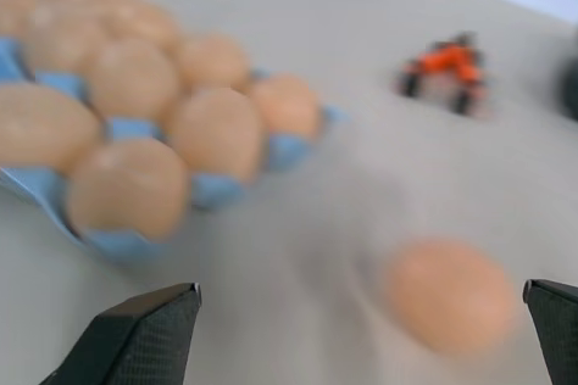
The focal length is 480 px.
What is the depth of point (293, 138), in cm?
23.5
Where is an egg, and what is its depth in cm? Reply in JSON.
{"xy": [132, 184], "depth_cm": 17.8}
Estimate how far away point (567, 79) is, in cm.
38.4
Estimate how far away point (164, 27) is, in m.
0.272
